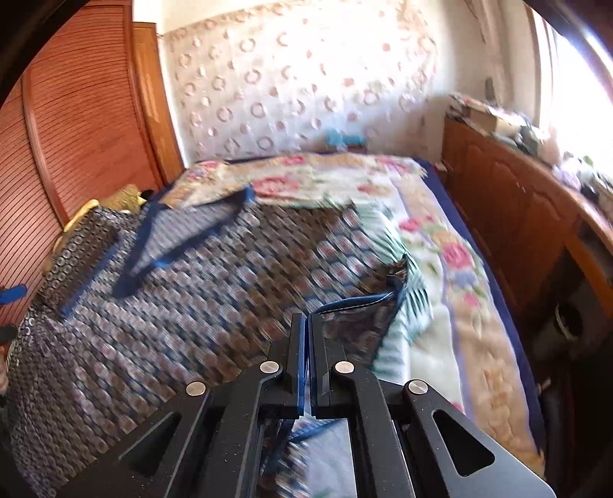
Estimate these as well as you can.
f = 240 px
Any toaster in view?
no
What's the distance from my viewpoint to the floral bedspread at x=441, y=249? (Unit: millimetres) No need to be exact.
604 millimetres
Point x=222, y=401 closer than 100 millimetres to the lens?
yes
